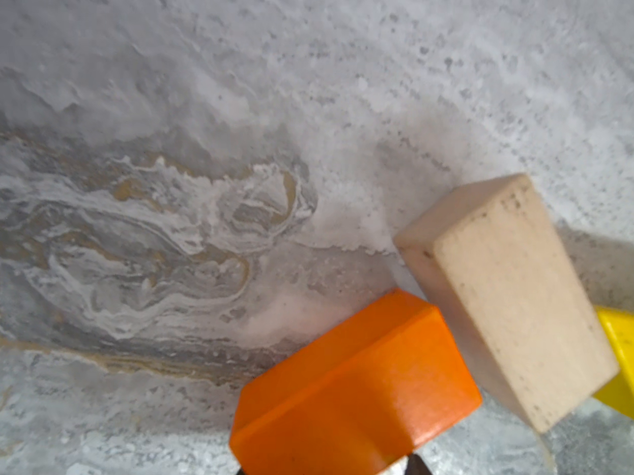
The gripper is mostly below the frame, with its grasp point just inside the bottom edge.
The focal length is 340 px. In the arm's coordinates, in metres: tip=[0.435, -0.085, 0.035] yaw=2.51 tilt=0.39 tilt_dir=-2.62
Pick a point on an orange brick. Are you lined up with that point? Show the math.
Orange brick: pixel (342, 410)
Going straight down, the gripper lands at: (332, 469)
Gap right in the picture ~ 0.000 m
Gap up in the picture ~ 0.024 m
Picture right, in the arm's axes = (cos(yaw), sin(yaw)) = (cos(2.51), sin(2.51)) = (-0.807, 0.590)
Picture up, in the arm's axes = (-sin(yaw), cos(yaw)) = (-0.590, -0.807)
Move = gap right * picture right + gap up * picture up = 0.000 * (-0.807, 0.590) + 0.024 * (-0.590, -0.807) = (-0.014, -0.019) m
New position = tip + move = (0.435, -0.085) + (-0.014, -0.019) = (0.421, -0.104) m
Distance to move = sqrt((-0.014)**2 + (-0.019)**2) = 0.024 m
Lined up (within 0.02 m)? 0.024 >= 0.02, so no
